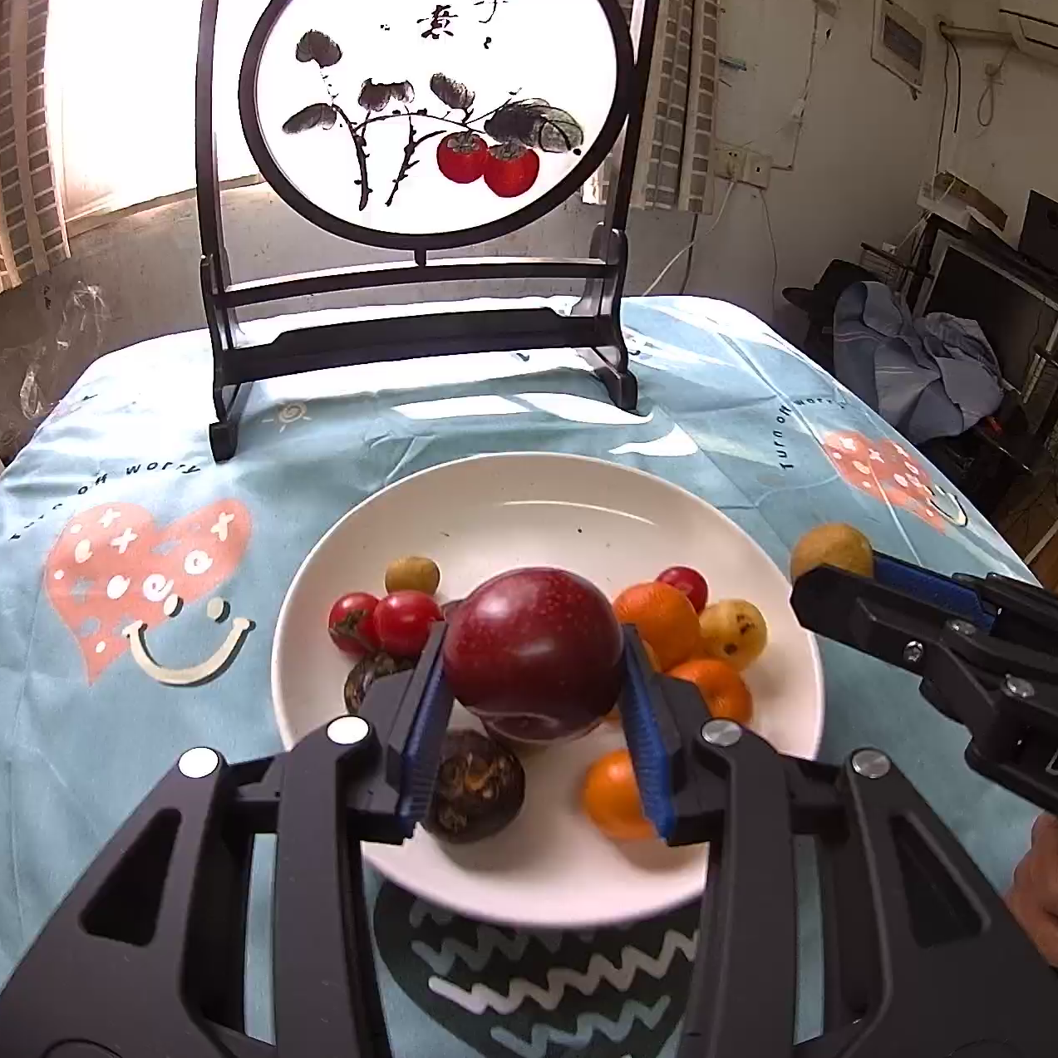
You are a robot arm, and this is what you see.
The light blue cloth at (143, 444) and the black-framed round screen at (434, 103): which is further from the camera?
The light blue cloth
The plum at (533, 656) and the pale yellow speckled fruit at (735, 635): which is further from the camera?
The pale yellow speckled fruit
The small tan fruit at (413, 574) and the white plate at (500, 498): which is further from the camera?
The white plate
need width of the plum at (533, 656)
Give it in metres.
0.035m
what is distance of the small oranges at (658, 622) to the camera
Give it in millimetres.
213mm
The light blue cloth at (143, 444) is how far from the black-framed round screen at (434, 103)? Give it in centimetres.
35.8cm
